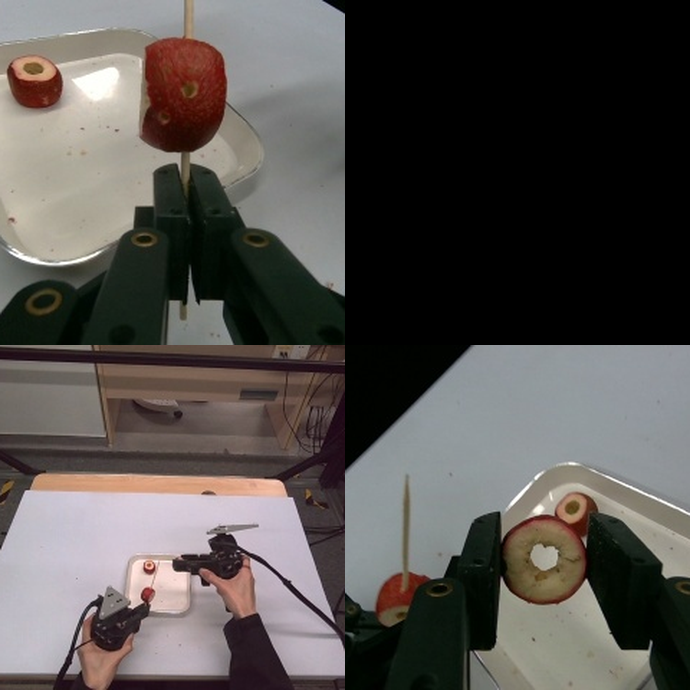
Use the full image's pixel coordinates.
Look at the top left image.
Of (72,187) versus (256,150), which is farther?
(256,150)

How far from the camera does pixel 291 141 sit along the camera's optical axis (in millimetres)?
226

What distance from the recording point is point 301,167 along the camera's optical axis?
21.1 centimetres

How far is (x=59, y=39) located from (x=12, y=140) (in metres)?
0.085

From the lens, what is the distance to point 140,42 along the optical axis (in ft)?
0.773

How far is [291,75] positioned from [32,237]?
255 mm

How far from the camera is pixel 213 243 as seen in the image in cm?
7.4

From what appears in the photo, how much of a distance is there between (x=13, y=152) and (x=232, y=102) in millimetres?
157

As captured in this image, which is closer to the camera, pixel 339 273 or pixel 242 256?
pixel 242 256

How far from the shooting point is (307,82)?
0.934 ft

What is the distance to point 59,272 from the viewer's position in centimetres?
13.0

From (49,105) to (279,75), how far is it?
0.200m

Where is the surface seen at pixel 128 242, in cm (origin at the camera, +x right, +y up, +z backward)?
(-1.0, -1.5, -6.8)

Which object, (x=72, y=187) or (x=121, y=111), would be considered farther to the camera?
(x=121, y=111)

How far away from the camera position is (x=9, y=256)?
128mm

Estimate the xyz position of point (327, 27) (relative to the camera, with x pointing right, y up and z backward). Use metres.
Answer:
(0.181, 0.170, -0.379)

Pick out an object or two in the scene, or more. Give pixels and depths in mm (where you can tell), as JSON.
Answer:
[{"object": "skewer", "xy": [189, 19]}, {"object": "tray", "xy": [64, 171], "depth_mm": 158}]

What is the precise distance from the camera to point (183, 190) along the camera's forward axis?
89mm
